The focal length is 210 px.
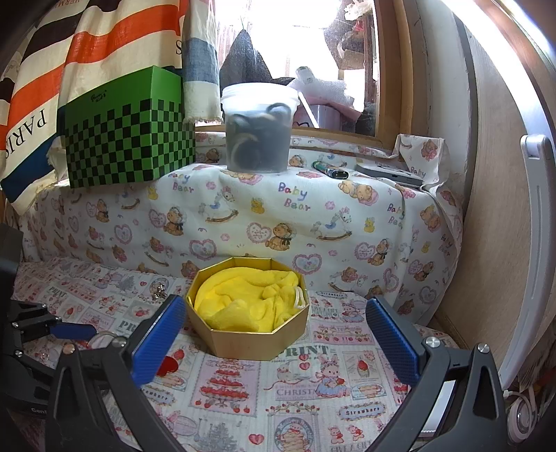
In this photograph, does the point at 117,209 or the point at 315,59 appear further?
the point at 315,59

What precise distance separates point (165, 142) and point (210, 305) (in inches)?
7.43

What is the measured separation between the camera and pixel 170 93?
0.19 m

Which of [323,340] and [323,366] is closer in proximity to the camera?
[323,366]

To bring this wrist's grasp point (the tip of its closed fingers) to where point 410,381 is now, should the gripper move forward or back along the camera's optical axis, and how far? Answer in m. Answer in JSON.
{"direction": "back", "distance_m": 0.078}

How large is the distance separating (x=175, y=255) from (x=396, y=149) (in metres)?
0.39

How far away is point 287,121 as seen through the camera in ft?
0.71

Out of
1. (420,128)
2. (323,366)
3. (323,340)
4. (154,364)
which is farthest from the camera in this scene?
(420,128)

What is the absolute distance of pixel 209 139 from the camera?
29.9 cm

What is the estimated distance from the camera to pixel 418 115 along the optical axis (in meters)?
0.27

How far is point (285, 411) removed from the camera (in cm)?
12.0

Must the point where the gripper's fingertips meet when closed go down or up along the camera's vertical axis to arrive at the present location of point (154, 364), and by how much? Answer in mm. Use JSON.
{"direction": "down", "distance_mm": 18}

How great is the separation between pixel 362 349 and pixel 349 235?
127 millimetres

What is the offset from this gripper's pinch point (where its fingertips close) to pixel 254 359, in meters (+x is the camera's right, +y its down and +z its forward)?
(-0.021, 0.075, 0.037)

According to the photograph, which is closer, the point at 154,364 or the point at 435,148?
the point at 154,364

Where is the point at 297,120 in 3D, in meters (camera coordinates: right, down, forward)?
(0.041, -0.223, 0.371)

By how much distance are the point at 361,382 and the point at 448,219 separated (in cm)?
21.5

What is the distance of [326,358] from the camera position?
0.17 metres

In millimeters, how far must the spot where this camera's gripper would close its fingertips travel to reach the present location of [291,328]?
64

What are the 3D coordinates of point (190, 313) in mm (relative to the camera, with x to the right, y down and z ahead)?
(-83, 75, 182)

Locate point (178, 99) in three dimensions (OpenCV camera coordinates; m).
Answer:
(-0.125, -0.172, 0.210)

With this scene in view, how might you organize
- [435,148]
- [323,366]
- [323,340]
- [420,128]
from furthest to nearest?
[420,128] → [435,148] → [323,340] → [323,366]

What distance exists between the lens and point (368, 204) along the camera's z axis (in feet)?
0.72

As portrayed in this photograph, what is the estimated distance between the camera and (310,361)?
16.3 centimetres

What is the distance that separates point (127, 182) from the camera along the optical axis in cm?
19.7

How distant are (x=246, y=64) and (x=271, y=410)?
0.79m

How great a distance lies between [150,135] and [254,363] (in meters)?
0.24
